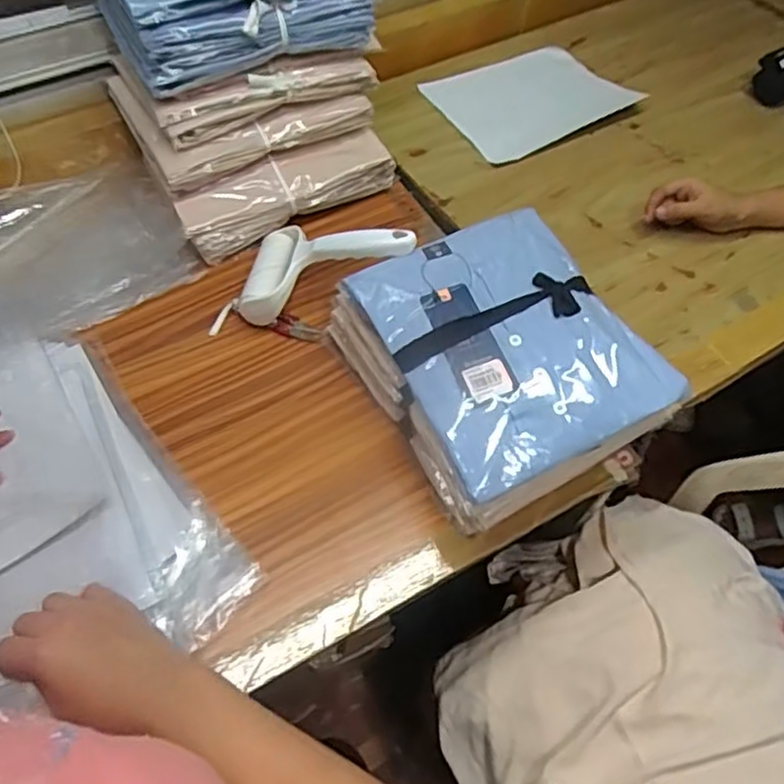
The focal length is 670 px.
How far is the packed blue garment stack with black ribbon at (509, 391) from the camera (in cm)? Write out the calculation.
Opposite edges: (429, 243), (582, 474)
True size ≈ 26.0 cm
Apparent size = √((582 − 429)² + (474 − 243)²) = 277 px
Distance from the camera = focal length × true size / apparent size = 670 × 26.0 / 277 = 62.9 cm
